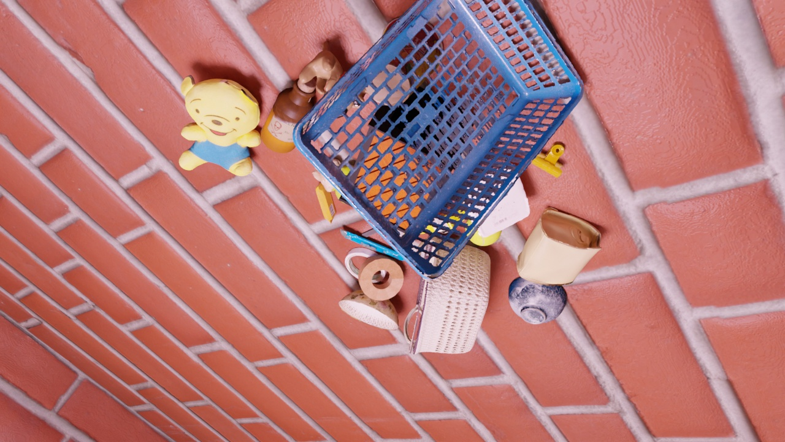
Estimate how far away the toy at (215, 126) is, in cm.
103.9
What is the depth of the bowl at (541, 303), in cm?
110.8
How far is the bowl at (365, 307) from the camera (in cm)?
126.8
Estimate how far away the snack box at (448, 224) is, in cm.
98.3
